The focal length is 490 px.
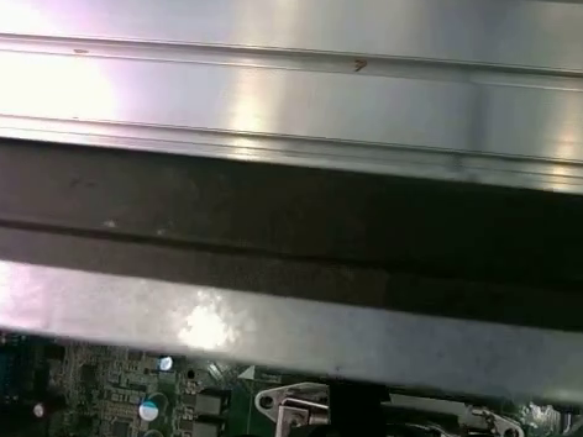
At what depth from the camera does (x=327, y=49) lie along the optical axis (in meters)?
0.231

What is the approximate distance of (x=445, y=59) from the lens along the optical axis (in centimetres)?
22.1

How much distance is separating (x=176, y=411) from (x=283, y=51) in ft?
0.547

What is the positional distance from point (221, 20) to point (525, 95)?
14.8 cm

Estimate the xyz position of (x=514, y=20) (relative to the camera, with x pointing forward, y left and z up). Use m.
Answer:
(0.217, -0.103, 0.092)

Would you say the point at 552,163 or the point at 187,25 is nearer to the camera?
the point at 552,163

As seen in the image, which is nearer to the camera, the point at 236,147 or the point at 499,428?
the point at 499,428

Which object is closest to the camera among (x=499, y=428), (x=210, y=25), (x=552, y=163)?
(x=499, y=428)

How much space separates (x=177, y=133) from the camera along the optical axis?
24.3 cm

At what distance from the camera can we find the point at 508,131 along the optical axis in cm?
21.8

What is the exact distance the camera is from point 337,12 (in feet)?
0.755

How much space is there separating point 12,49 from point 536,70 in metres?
0.257

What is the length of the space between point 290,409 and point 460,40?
7.03 inches

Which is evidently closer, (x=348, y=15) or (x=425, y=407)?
(x=425, y=407)

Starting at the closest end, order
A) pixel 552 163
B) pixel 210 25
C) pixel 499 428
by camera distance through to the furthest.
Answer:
pixel 499 428, pixel 552 163, pixel 210 25

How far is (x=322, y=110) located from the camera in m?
0.232

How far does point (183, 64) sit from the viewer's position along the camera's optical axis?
9.53 inches

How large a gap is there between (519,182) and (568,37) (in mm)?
70

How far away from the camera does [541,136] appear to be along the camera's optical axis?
21.6cm

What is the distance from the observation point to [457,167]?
223mm

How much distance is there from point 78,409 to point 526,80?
24.4cm

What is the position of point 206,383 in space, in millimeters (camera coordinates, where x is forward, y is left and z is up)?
(201, 34, -67)

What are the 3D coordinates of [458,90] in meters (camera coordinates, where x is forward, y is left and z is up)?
(0.222, -0.078, 0.059)
